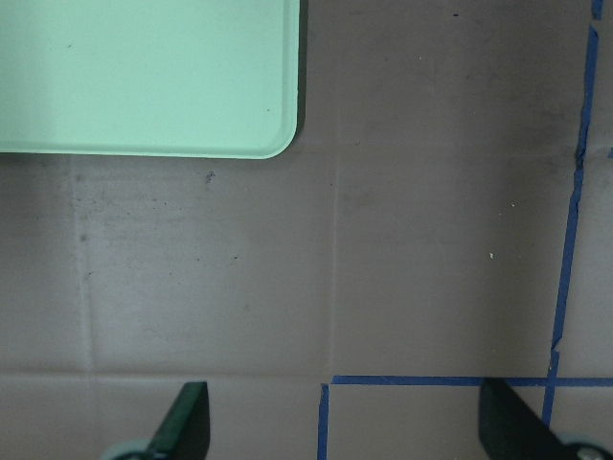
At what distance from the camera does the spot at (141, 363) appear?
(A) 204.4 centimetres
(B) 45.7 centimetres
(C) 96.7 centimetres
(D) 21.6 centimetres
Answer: (B) 45.7 centimetres
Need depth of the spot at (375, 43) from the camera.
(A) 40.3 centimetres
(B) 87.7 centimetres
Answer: (A) 40.3 centimetres
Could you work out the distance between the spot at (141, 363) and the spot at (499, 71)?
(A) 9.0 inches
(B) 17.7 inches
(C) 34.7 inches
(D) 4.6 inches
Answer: (B) 17.7 inches
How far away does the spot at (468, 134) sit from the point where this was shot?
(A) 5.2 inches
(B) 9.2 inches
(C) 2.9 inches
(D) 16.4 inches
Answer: (D) 16.4 inches
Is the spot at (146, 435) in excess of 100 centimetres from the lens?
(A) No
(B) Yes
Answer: (A) No
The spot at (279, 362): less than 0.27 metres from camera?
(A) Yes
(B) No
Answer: (B) No
